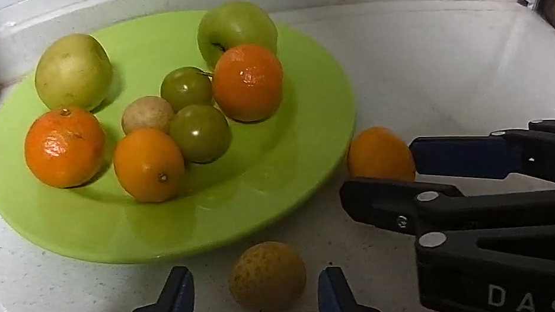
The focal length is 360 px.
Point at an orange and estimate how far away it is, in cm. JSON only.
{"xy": [248, 73], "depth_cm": 17.6}
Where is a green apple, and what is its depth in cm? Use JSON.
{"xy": [231, 25], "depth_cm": 19.8}
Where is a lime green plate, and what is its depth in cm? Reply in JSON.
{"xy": [274, 164], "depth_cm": 16.9}
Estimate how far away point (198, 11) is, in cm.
26.8
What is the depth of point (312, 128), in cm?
18.3
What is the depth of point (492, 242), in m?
0.070
